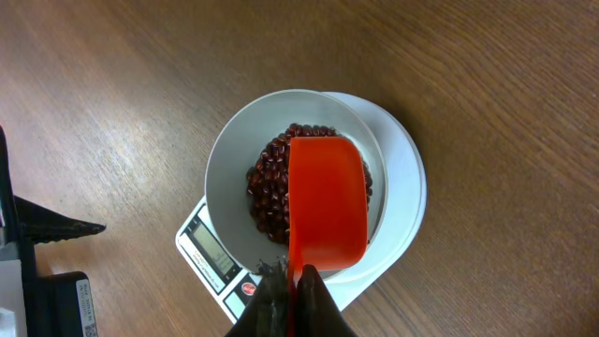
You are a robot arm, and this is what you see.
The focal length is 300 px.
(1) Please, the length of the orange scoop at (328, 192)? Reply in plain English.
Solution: Best guess, 5.1cm.
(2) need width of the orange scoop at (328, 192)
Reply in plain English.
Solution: It measures about 2.8cm.
